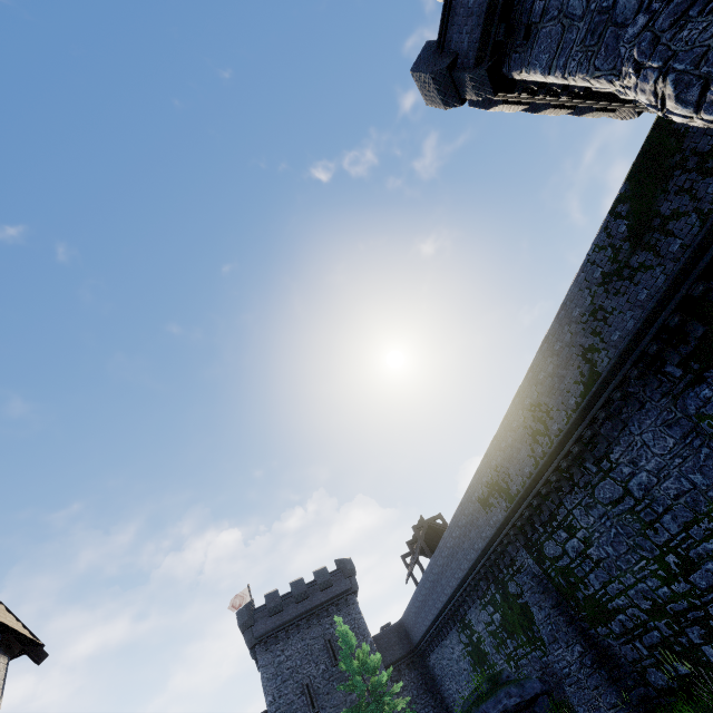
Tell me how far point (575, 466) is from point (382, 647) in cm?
3187

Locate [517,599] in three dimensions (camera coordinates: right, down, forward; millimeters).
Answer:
(8848, 13379, 19594)

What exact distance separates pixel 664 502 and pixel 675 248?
8.15m

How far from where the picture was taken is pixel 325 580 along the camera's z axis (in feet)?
117

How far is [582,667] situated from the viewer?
15.0 m

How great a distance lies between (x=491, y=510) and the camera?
1911 centimetres

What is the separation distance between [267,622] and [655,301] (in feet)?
126

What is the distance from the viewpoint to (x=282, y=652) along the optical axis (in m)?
31.8

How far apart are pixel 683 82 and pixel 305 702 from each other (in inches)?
1650

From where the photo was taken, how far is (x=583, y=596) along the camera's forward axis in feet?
51.0

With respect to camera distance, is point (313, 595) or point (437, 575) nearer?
point (437, 575)

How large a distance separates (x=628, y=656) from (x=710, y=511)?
810 centimetres

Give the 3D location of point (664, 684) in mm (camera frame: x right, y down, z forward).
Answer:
(11314, 12050, 13094)

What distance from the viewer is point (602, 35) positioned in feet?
25.8

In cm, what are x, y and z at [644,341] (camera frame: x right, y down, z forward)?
(875, -46, 1084)

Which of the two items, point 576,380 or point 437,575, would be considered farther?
point 437,575

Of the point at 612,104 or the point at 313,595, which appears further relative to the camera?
the point at 313,595

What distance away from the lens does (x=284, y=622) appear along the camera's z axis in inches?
1303

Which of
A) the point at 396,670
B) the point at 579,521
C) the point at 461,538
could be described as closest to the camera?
the point at 579,521

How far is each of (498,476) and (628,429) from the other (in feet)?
23.4

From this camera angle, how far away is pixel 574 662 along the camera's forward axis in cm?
1522

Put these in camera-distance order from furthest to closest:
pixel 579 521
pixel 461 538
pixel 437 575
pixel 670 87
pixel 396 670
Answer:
pixel 396 670 → pixel 437 575 → pixel 461 538 → pixel 579 521 → pixel 670 87

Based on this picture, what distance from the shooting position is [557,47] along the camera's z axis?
8.74 meters
